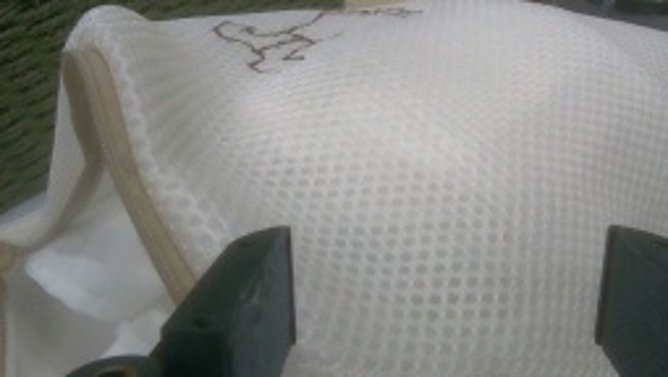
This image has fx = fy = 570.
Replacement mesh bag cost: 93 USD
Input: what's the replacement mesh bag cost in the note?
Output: The replacement mesh bag cost is 93 USD.
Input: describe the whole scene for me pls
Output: A white mesh fabric item with tan trim fills most of the view, with dark brown branching stitching or print near the top. Two dark gripper fingers come in from the lower part of the frame. There's a dark green textured surface in the upper left corner.
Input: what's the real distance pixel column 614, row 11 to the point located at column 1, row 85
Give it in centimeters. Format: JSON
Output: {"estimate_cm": 198}
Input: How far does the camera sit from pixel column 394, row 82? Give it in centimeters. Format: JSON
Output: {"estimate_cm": 17}
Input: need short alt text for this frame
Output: Gripper fingers over white mesh fabric
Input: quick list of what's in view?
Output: White mesh fabric with tan edging and a brown design, some smooth white material at lower left, two dark gripper fingers, and a green textured surface.
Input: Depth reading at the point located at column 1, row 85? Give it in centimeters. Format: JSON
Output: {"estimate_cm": 35}
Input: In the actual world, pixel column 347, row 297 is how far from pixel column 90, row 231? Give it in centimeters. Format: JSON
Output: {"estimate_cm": 17}
